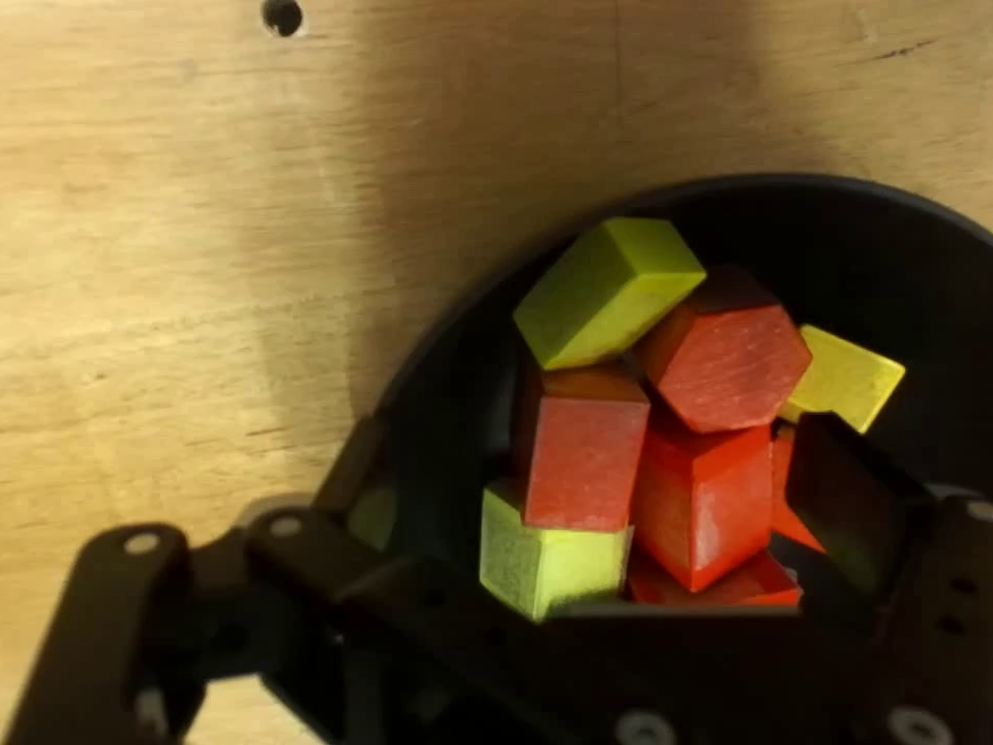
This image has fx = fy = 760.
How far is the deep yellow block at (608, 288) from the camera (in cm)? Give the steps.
True span: about 4.4 cm
Edge pixels: (534, 354), (675, 229)
Span in pixels = sqrt((675 - 534)^2 + (354 - 229)^2) = 188 px
Distance = focal length * true span / span in pixels = 760 * 4.4 / 188 = 17.8 cm
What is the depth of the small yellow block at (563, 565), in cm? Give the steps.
True span: about 4.1 cm
Edge pixels: (481, 534), (620, 588)
Span in pixels = sqrt((620 - 481)^2 + (588 - 534)^2) = 149 px
Distance = focal length * true span / span in pixels = 760 * 4.1 / 149 = 20.9 cm
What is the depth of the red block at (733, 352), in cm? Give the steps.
True span: about 3.4 cm
Edge pixels: (675, 411), (780, 306)
Span in pixels = sqrt((780 - 675)^2 + (411 - 306)^2) = 148 px
Distance = focal length * true span / span in pixels = 760 * 3.4 / 148 = 17.5 cm
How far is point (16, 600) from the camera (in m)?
0.242
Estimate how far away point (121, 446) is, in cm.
22.2
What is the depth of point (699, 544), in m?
0.195
